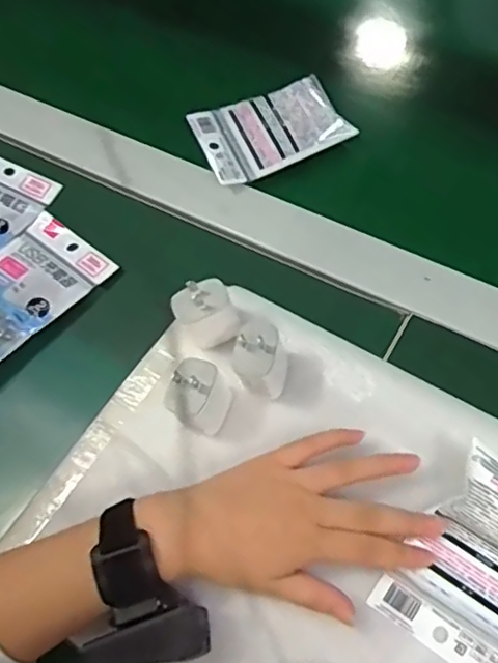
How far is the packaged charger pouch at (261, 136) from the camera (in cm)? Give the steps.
Opposite edges: (203, 154), (335, 109)
Real span ≈ 13.1 cm
Span in pixels = √((335 - 203)² + (154 - 109)²) = 139 px
Focal length ≈ 640 px
Depth = focal length · real span / span in pixels = 640 · 13.1 / 139 = 60.3 cm
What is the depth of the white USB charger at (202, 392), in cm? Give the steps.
Opposite edges: (212, 363), (187, 426)
Real span ≈ 4.9 cm
Span in pixels = √((212 - 187)² + (426 - 363)²) = 68 px
Depth = focal length · real span / span in pixels = 640 · 4.9 / 68 = 46.1 cm
